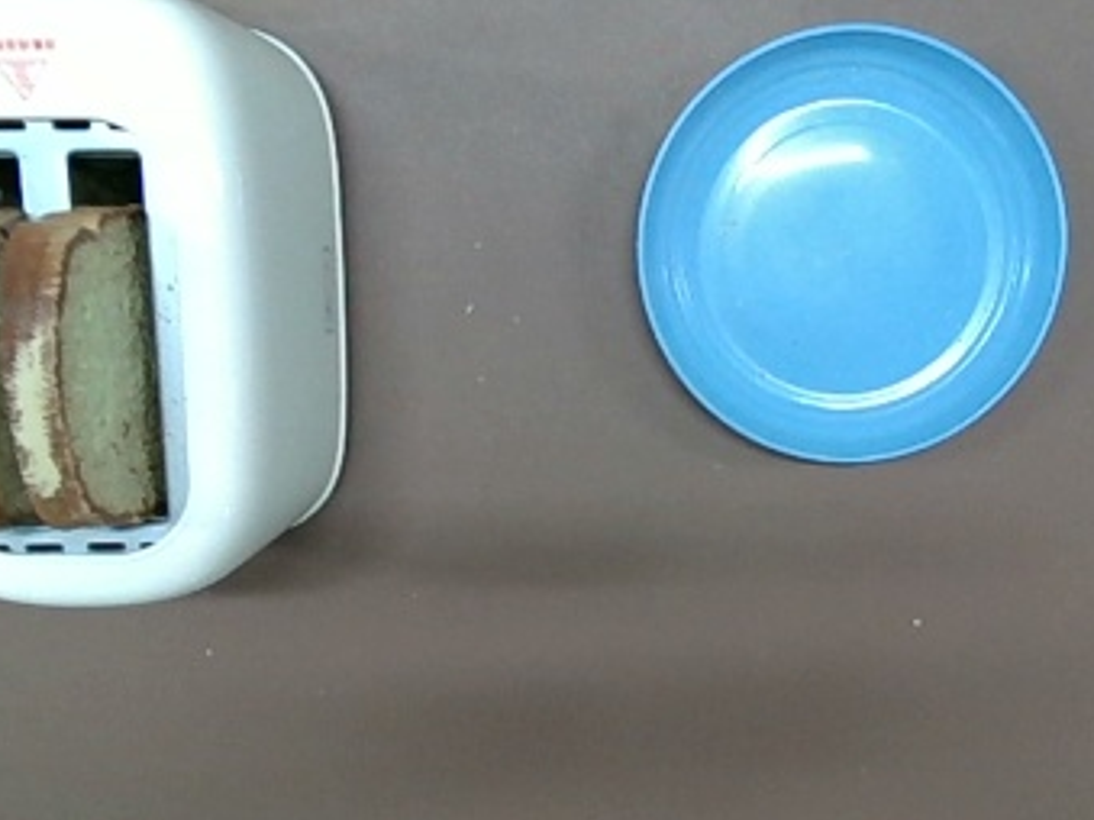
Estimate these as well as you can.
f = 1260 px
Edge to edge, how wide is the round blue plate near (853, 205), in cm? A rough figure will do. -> 20 centimetres.
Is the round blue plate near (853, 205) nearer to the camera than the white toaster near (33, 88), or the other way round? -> The white toaster.
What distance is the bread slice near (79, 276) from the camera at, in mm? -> 390 millimetres.
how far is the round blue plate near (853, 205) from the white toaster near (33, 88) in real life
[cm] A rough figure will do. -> 34 centimetres.
